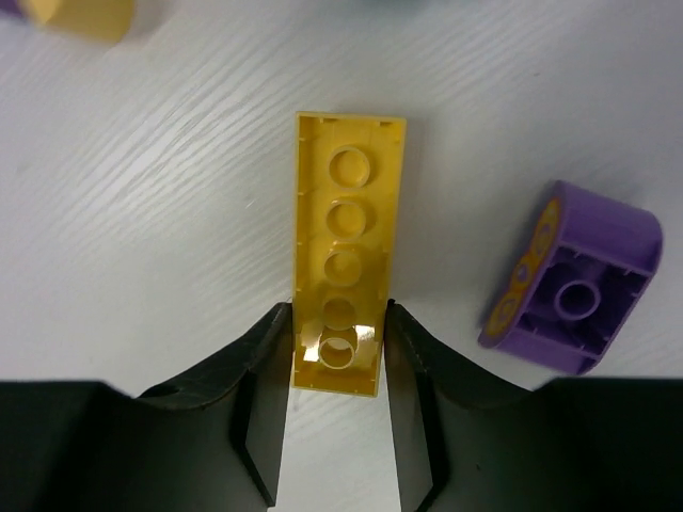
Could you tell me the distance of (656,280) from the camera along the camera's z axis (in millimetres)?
141

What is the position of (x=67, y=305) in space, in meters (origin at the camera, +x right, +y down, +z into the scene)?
(-0.110, 0.021, 0.169)

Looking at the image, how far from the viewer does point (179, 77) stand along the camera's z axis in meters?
0.136

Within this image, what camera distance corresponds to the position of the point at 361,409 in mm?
171

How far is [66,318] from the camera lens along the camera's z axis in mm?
171

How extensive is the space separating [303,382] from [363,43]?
11.3 cm

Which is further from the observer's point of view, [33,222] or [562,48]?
[33,222]

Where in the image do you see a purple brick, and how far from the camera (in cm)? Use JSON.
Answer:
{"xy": [576, 282], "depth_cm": 12.2}

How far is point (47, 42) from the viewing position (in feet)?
0.449

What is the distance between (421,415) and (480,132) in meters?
0.094

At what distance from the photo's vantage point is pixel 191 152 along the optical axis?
0.472ft

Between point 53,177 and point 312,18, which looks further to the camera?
point 53,177

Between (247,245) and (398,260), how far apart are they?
0.055 m

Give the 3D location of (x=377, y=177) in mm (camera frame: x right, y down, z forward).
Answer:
(12, -23, 126)

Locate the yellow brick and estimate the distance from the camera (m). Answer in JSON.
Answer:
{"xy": [349, 204], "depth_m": 0.126}

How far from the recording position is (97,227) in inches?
6.17

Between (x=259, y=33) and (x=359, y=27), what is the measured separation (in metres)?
0.031

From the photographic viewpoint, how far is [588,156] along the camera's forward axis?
5.16 inches

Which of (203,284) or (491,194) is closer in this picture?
(491,194)
